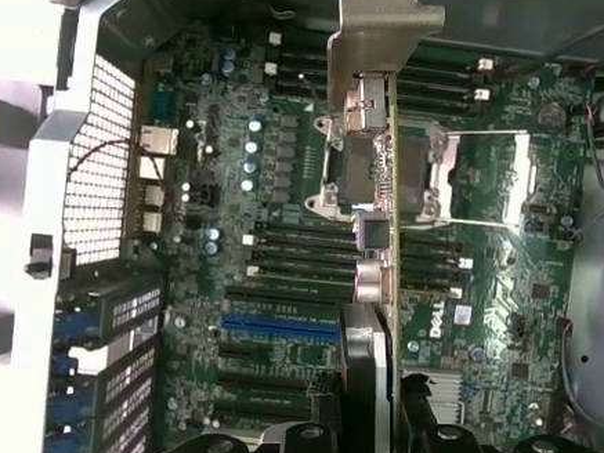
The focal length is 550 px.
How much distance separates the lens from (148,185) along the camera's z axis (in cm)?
37.0

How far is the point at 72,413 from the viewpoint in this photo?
0.892 ft

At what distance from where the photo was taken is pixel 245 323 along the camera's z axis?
0.383m

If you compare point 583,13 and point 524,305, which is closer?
point 583,13

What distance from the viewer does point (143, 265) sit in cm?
37.0

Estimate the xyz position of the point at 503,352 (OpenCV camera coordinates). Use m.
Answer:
(0.144, 0.090, 0.377)

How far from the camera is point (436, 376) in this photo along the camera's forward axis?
0.375 metres

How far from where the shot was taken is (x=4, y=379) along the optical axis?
41.4 centimetres

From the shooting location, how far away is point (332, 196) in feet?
1.234

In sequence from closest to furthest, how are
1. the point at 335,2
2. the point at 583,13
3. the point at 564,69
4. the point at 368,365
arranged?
the point at 368,365
the point at 583,13
the point at 335,2
the point at 564,69

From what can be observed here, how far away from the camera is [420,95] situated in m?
0.374

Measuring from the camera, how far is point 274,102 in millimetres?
381

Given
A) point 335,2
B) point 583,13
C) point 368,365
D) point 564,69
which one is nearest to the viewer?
point 368,365

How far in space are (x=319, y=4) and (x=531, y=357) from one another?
0.281 metres

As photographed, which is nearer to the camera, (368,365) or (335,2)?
(368,365)

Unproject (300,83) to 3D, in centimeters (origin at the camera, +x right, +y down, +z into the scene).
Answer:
(-0.1, -9.9, 37.8)

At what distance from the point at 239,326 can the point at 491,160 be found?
8.30 inches

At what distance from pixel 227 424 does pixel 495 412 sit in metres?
0.191

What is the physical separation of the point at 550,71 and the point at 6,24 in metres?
0.393

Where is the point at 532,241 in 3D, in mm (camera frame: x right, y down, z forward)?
(164, 10, 375)

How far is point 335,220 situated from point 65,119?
189 mm

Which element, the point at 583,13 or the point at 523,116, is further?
the point at 523,116

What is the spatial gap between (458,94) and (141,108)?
8.34 inches
